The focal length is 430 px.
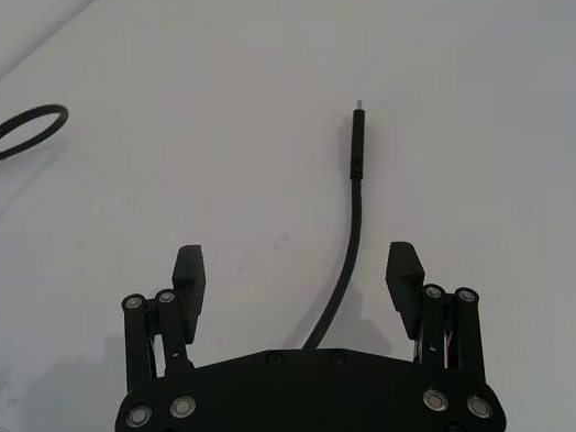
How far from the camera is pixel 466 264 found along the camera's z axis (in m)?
0.224

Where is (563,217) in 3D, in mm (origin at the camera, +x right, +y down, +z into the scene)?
(146, 1, 230)

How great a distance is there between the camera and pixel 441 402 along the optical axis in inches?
3.82

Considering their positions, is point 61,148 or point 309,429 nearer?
point 309,429

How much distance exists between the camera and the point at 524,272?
0.718ft

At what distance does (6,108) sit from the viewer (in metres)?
0.305

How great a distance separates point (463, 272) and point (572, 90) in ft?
0.470

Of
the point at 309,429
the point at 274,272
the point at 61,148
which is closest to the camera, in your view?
the point at 309,429

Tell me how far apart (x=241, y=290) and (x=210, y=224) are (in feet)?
0.147

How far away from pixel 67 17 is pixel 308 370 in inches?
14.93

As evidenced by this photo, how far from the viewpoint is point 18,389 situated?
0.716 ft

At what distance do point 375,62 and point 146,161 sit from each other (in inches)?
6.58

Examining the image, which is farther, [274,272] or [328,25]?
[328,25]

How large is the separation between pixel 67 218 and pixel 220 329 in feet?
0.393

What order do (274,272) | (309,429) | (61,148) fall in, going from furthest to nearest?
(61,148) → (274,272) → (309,429)

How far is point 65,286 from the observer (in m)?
0.240

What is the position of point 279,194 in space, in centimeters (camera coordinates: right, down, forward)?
(-0.5, -1.3, 25.8)

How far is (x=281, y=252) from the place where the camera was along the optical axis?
241 millimetres

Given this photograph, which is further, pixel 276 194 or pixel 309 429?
pixel 276 194

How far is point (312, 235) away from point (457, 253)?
77 mm

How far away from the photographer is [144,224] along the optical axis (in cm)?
25.3

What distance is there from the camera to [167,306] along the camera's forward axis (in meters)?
0.142

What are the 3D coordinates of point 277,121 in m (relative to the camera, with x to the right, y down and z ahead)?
(-0.007, -0.062, 0.283)
